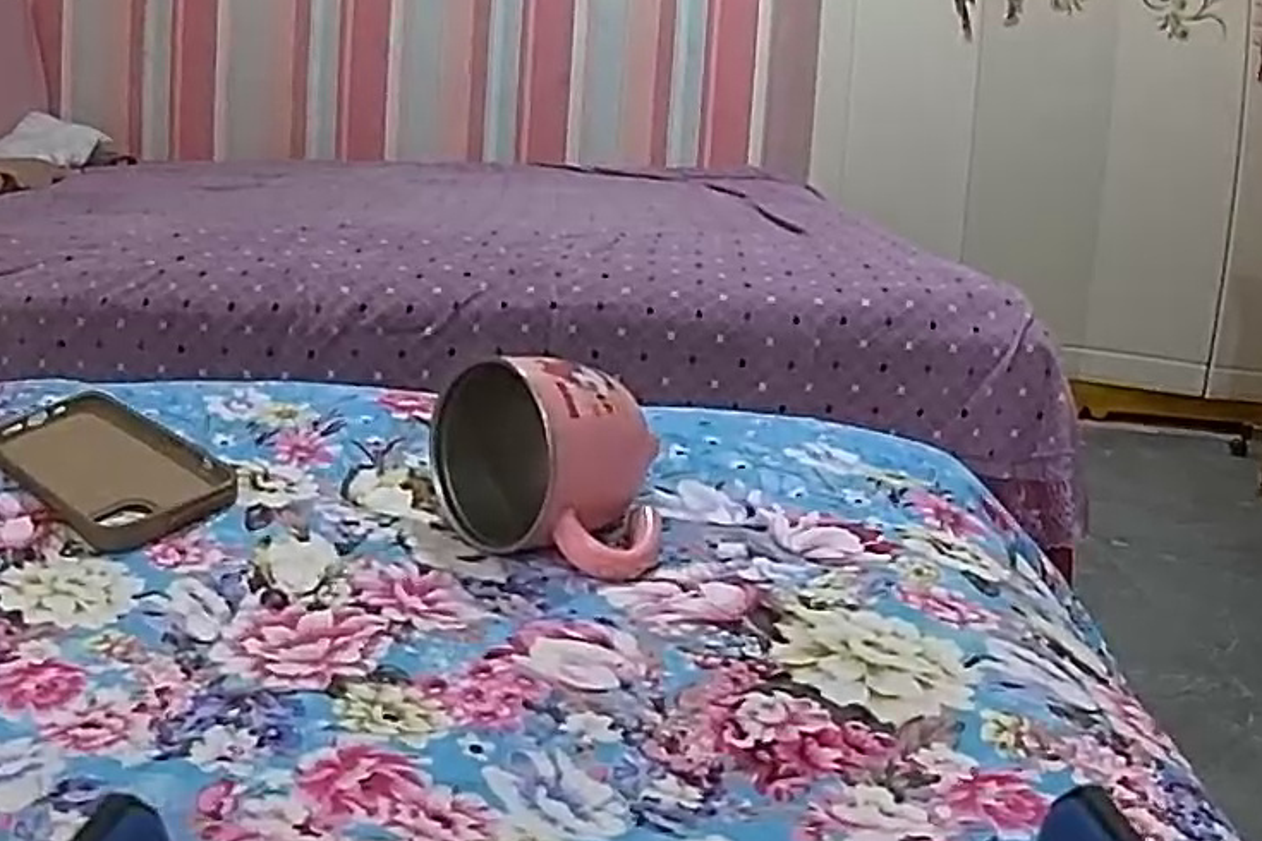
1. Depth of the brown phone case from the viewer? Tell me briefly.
Along the camera's viewing axis, the brown phone case is 18.2 inches out.
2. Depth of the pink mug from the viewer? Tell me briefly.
Along the camera's viewing axis, the pink mug is 17.1 inches out.
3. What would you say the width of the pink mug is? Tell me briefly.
From the image, the width of the pink mug is estimated at 3.6 inches.
